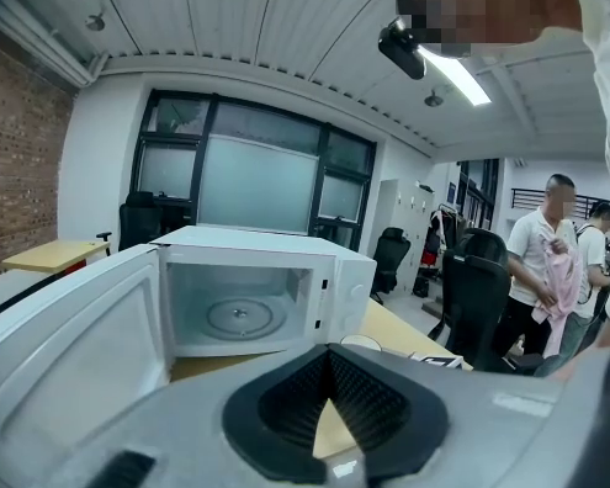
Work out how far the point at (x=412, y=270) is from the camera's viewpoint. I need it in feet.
I'd say 9.2 feet.

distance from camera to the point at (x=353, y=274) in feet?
Its depth is about 1.2 feet.

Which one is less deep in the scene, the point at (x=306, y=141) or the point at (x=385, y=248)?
The point at (x=385, y=248), it seems.

